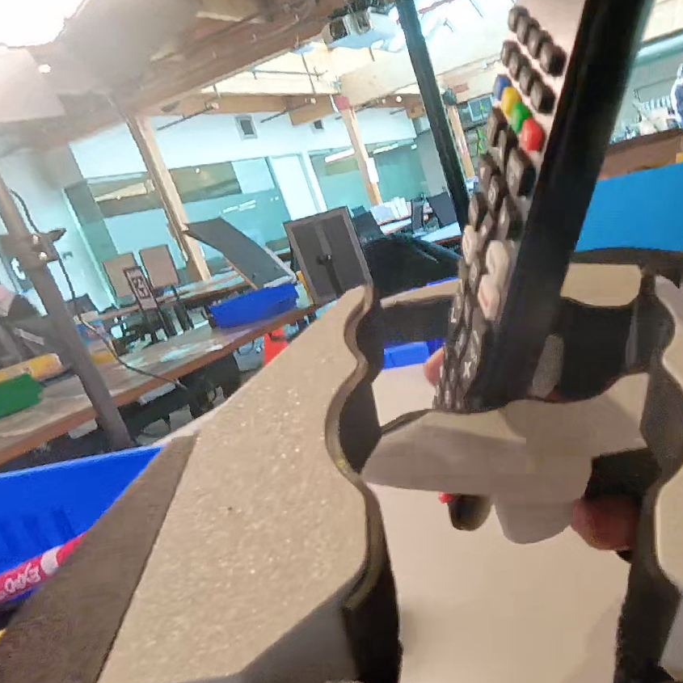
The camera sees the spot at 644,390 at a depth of 6 in.
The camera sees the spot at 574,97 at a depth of 4 in.
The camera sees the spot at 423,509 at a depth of 17 in.
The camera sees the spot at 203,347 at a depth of 102 in.
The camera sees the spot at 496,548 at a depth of 14 in.
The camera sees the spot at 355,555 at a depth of 3 in.
